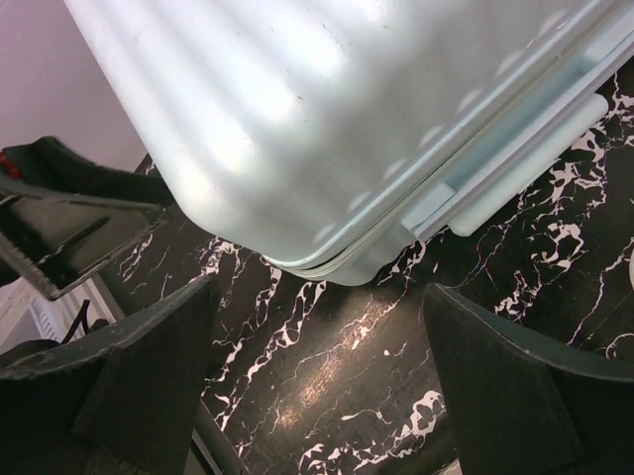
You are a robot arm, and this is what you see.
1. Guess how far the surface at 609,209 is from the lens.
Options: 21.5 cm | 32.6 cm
32.6 cm
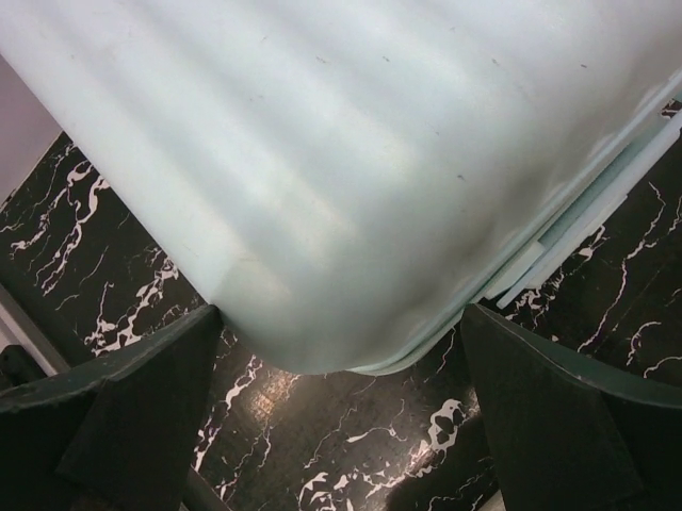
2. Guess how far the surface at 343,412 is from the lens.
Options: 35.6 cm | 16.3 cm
35.6 cm
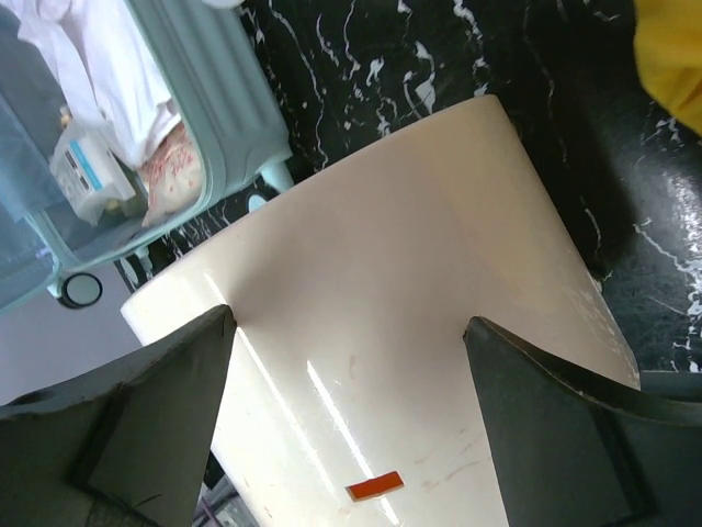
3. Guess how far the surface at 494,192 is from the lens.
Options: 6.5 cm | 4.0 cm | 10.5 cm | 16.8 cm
16.8 cm
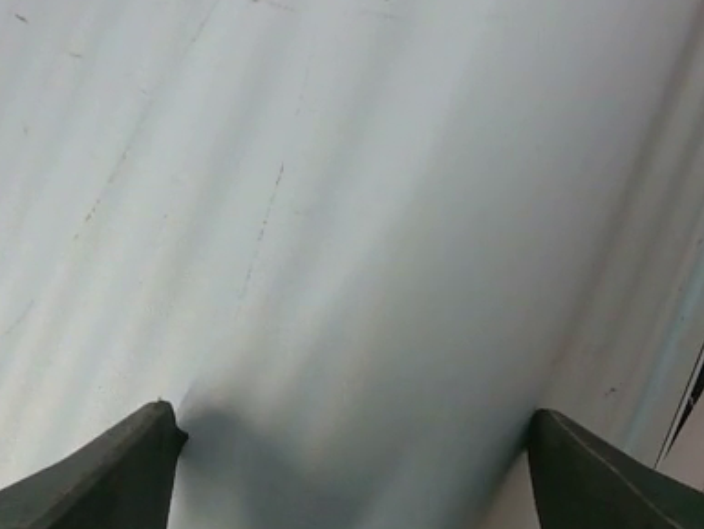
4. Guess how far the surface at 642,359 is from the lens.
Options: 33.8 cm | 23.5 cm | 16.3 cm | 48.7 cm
16.3 cm
